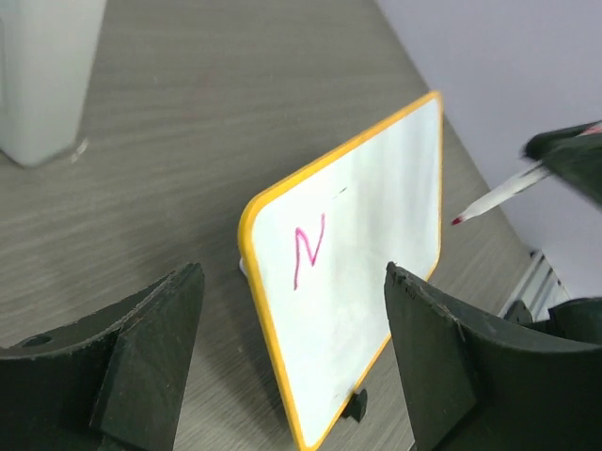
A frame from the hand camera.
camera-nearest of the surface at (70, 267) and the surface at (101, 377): the surface at (101, 377)
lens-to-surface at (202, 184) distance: 34 centimeters
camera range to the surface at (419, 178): 37 centimeters
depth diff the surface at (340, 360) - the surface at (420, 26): -46 centimeters
